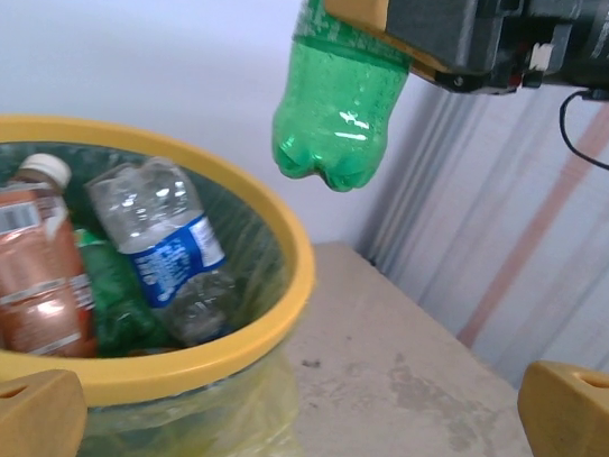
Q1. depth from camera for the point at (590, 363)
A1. 716 mm, roughly.

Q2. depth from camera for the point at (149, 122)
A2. 591 mm, roughly.

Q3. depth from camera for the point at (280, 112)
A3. 233 mm, roughly.

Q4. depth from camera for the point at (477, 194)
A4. 841 mm, roughly.

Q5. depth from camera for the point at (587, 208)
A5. 707 mm, roughly.

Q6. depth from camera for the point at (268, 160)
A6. 753 mm, roughly.

